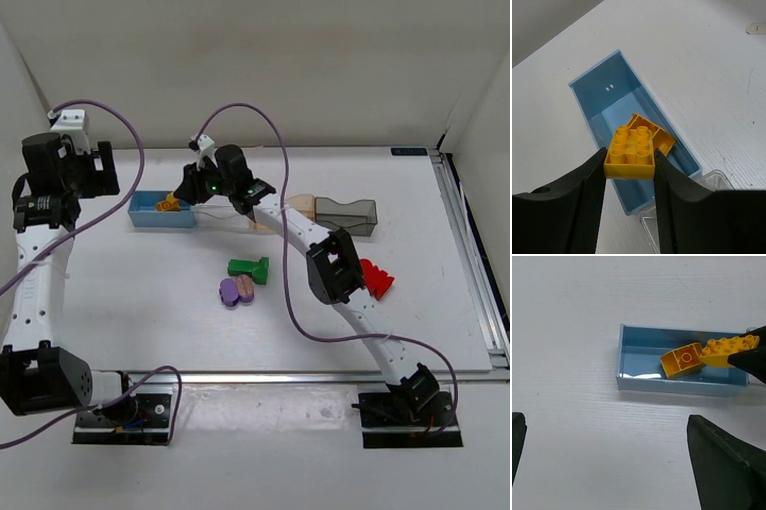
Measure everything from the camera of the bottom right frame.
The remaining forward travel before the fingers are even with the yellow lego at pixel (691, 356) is 22.1 centimeters.
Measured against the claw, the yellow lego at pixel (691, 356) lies right.
